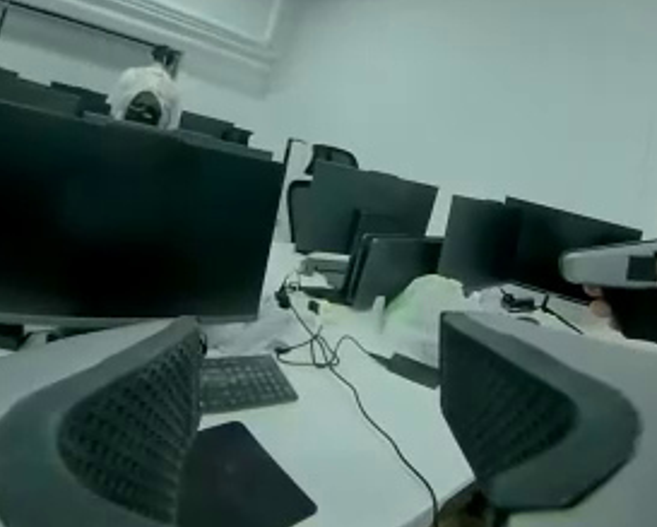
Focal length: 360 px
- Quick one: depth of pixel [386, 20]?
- 237.3 centimetres.
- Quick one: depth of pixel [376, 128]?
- 249.6 centimetres.
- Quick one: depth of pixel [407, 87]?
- 226.9 centimetres.
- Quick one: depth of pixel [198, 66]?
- 322.3 centimetres.
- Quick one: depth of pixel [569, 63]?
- 148.1 centimetres.
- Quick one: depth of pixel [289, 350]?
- 90.7 centimetres.
